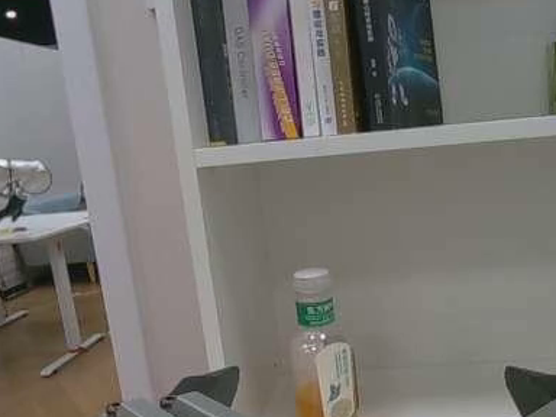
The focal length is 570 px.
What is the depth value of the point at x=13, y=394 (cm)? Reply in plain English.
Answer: The camera is separated from the point at x=13, y=394 by 290 cm.
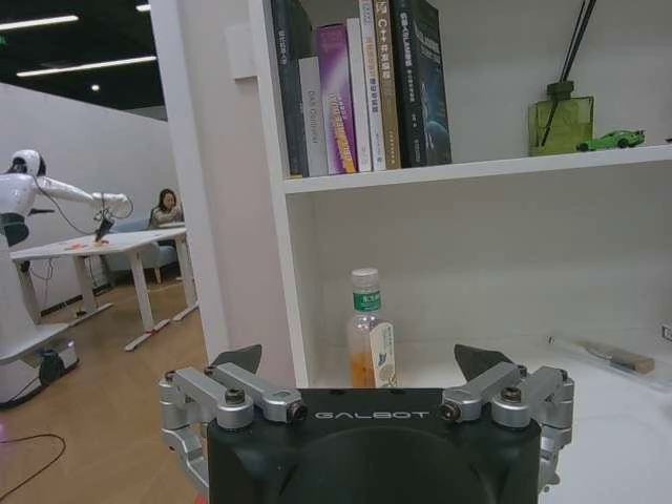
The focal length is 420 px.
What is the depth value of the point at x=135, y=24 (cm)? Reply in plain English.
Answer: The camera is separated from the point at x=135, y=24 by 526 cm.
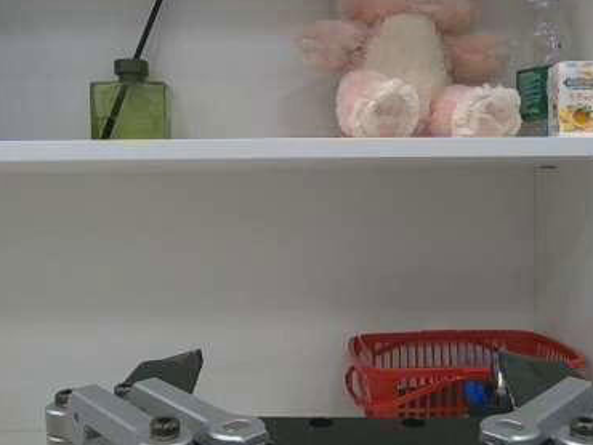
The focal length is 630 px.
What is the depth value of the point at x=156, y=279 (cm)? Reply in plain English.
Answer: The camera is separated from the point at x=156, y=279 by 80 cm.
